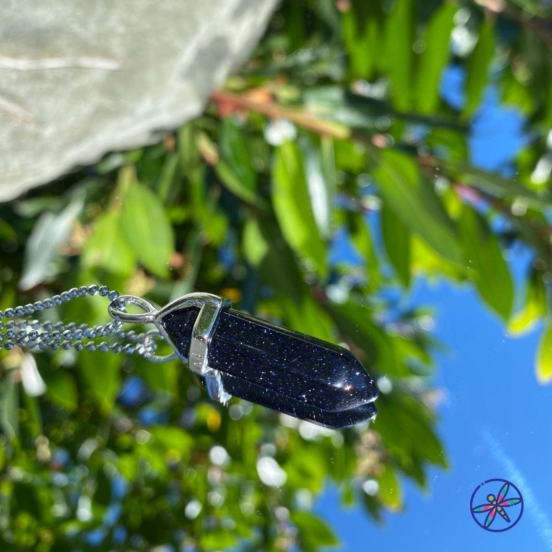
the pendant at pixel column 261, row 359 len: 37 mm
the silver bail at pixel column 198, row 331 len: 20 mm
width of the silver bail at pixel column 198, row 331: 12 mm
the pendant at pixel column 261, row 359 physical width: 10 mm
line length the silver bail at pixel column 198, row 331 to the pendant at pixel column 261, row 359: 9 mm
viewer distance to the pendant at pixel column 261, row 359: 132 mm
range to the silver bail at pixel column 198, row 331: 133 mm
